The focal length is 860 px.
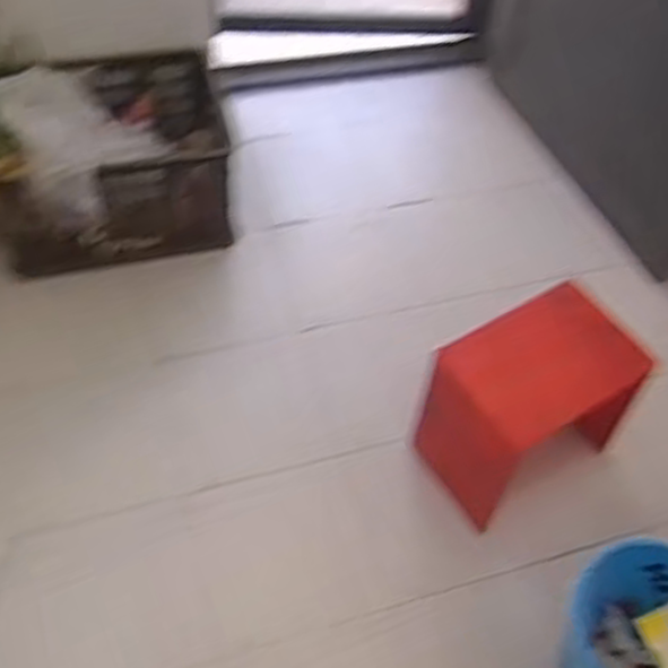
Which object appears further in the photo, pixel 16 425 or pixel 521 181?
pixel 521 181

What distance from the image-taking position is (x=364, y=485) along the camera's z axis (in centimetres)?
174.4

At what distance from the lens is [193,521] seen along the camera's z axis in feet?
5.724

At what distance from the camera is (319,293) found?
79.88 inches

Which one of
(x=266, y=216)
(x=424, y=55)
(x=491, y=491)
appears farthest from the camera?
(x=424, y=55)

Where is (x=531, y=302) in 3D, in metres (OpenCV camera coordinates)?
(0.355, -0.059, 1.527)

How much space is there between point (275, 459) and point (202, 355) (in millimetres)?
278

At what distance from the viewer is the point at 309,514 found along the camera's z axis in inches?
68.49

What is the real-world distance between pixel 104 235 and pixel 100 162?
11.92 inches

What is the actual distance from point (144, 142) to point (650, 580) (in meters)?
1.189

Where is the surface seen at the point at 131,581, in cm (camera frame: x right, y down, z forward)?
(-38.3, 46.8, 168.1)

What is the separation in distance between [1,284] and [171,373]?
15.59 inches

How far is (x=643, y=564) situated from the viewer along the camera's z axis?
139.3cm

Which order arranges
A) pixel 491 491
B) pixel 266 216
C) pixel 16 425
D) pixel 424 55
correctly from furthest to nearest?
pixel 424 55 > pixel 266 216 > pixel 16 425 > pixel 491 491

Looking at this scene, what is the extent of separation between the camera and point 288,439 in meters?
1.799

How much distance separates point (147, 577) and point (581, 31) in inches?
63.01

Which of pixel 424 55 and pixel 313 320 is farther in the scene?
pixel 424 55

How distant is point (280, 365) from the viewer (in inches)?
72.99

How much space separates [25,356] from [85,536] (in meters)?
0.391

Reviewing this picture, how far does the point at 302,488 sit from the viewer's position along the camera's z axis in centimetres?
175.7

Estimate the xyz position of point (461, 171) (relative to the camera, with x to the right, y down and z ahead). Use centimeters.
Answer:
(32.1, -40.9, 212.6)

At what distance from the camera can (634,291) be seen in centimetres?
205.8

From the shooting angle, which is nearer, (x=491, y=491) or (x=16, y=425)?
(x=491, y=491)
